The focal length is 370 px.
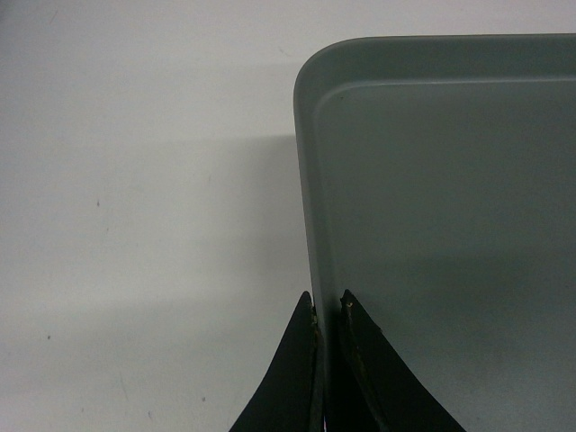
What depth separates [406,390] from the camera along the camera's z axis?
0.215 feet

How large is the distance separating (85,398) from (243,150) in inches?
5.33

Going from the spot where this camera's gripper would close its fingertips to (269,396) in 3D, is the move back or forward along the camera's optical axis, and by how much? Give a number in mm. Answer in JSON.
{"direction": "back", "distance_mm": 35}

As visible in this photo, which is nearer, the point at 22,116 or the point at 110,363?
the point at 110,363

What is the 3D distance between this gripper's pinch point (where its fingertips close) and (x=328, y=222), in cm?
3.0

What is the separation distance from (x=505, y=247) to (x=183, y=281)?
12.8 cm

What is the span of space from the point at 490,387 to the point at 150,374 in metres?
0.120

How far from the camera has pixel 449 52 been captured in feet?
0.493

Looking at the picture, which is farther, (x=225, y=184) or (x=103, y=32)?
(x=103, y=32)

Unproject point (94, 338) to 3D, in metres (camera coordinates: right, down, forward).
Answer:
(-0.083, 0.048, 0.150)

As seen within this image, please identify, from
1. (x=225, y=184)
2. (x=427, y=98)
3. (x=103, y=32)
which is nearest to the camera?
(x=427, y=98)

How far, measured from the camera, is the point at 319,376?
0.078m

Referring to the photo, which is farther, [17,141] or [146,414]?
[17,141]

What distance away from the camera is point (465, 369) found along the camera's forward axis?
97 millimetres

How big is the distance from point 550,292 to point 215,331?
0.121 m

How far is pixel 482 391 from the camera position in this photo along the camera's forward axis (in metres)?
0.095

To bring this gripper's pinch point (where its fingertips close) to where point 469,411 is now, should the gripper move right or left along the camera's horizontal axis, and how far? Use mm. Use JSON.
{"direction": "right", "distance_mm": 37}

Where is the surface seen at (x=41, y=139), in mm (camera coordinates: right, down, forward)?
(-146, -49, 208)

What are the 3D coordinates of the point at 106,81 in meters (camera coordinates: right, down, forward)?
(-0.119, -0.090, 0.228)

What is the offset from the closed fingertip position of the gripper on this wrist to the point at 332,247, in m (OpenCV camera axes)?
(0.003, -0.015, 0.015)

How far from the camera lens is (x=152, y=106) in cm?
21.9

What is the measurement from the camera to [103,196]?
0.609ft

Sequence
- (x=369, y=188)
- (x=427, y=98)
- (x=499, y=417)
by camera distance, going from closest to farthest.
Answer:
1. (x=499, y=417)
2. (x=369, y=188)
3. (x=427, y=98)

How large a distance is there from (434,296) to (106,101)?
21.5 centimetres

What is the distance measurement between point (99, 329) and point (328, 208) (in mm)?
110

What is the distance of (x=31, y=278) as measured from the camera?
0.533ft

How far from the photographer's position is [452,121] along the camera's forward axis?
146 millimetres
